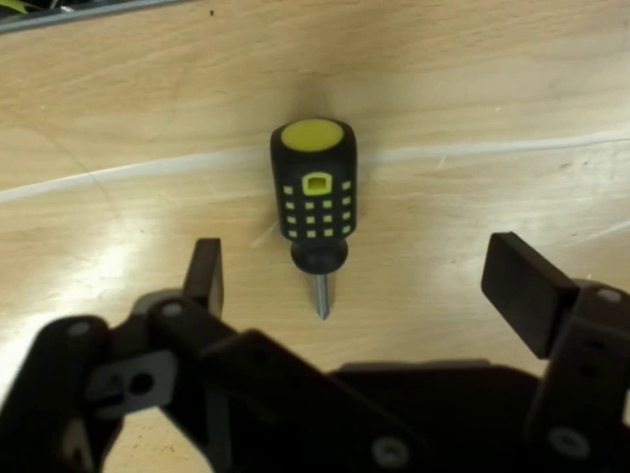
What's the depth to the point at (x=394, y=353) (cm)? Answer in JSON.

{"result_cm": 31.3}

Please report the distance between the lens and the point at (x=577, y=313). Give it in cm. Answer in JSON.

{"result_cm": 11.1}

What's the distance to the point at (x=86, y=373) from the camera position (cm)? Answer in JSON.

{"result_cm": 8.9}

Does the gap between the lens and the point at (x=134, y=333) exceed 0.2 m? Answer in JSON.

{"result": false}

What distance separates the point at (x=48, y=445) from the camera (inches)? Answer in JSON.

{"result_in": 2.9}

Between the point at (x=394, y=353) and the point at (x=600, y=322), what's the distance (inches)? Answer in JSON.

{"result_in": 8.4}

